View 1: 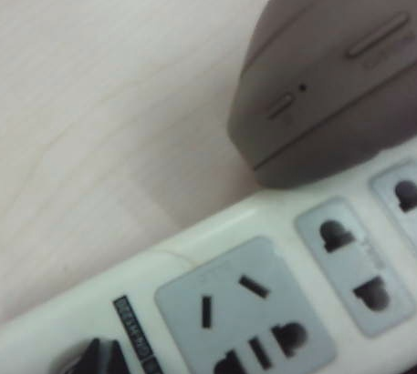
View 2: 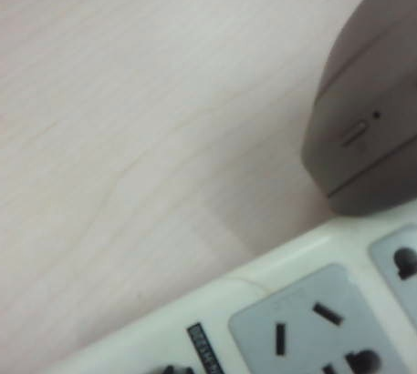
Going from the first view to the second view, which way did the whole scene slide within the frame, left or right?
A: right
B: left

A: right

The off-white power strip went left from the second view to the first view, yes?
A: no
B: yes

B: yes

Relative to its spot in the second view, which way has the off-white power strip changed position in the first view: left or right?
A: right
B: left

B: left

